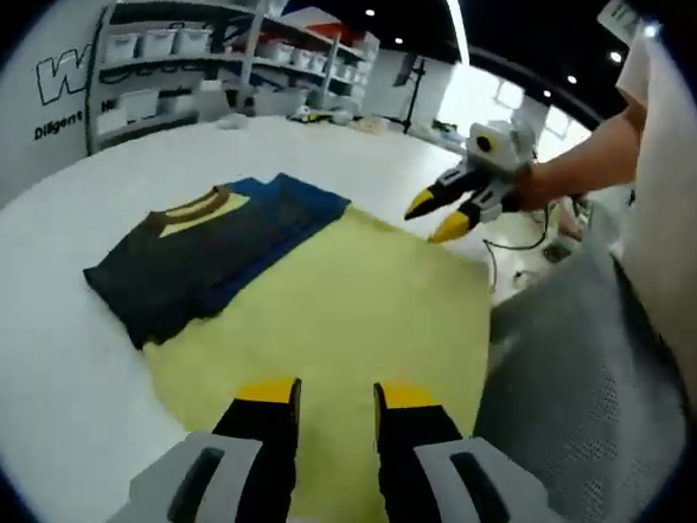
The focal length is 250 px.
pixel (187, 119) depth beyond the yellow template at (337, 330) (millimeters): 1427
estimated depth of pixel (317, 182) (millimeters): 472
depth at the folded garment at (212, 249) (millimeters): 247
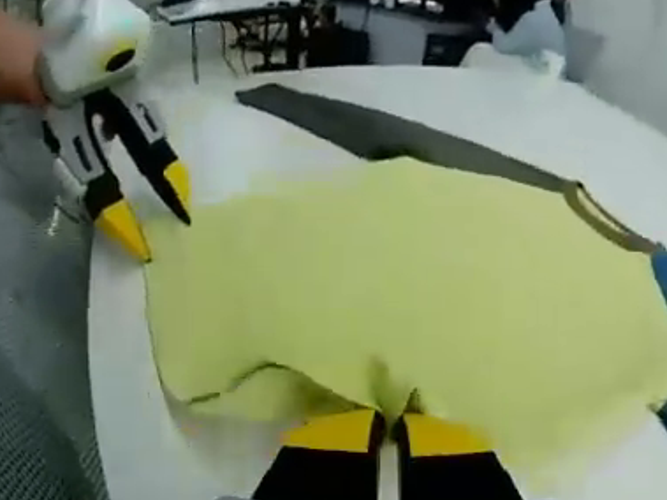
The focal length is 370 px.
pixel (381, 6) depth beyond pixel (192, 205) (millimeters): 1963
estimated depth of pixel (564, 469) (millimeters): 143
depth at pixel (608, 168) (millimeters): 431
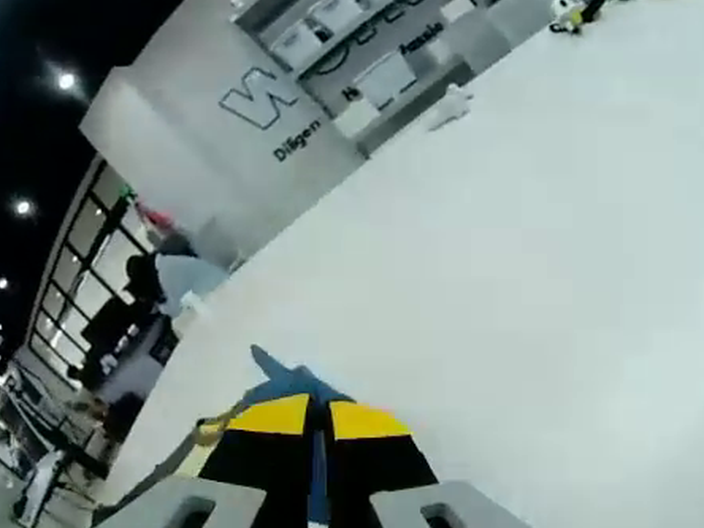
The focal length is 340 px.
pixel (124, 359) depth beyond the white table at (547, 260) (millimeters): 1870
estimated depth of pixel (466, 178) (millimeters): 477
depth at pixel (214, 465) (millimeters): 64
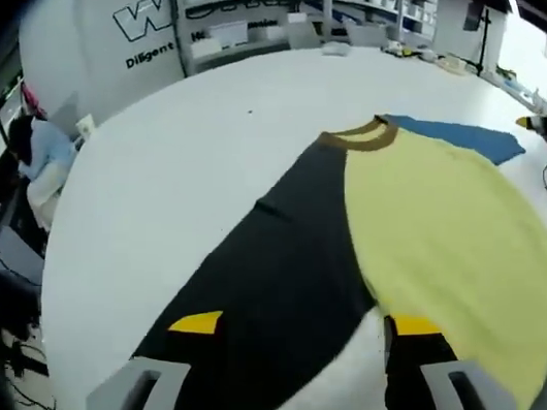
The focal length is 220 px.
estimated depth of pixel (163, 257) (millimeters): 199
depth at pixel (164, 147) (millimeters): 349
